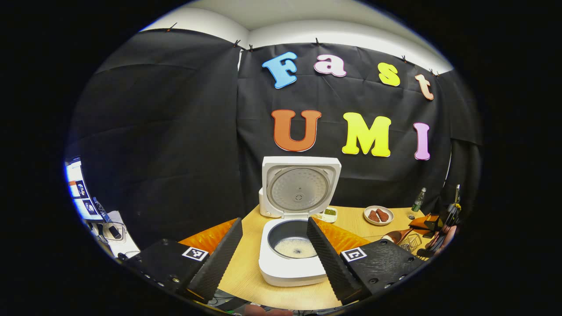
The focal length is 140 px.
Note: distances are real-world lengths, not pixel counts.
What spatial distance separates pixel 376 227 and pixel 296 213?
0.445 meters

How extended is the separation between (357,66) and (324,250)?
1.078 metres

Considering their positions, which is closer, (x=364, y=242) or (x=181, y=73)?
(x=364, y=242)

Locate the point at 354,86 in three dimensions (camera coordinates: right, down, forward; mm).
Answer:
(464, -527, 681)

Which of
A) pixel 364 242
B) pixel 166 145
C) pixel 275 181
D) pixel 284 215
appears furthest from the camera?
pixel 166 145

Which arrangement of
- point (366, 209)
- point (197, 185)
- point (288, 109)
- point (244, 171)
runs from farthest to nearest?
1. point (244, 171)
2. point (288, 109)
3. point (197, 185)
4. point (366, 209)

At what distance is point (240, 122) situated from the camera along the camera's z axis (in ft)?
2.907

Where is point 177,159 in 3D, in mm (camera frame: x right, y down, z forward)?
(-536, -1, 586)

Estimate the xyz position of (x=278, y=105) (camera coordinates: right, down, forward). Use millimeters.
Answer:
(-14, -402, 846)

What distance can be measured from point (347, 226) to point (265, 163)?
0.531 meters

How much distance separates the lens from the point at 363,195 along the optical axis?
77.7cm

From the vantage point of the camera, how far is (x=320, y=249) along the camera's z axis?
0.093 metres

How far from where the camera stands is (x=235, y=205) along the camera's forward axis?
94.6cm

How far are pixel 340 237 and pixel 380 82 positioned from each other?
3.383 ft

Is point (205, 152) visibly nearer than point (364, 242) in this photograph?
No

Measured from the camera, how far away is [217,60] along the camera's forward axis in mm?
621

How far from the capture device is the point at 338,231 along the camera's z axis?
0.103m

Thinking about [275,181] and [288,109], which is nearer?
[275,181]

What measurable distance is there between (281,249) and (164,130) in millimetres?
771

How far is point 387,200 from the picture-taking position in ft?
2.383

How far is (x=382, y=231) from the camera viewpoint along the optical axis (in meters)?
0.443

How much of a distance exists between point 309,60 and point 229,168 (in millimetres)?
1010

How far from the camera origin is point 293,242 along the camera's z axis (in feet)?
1.368
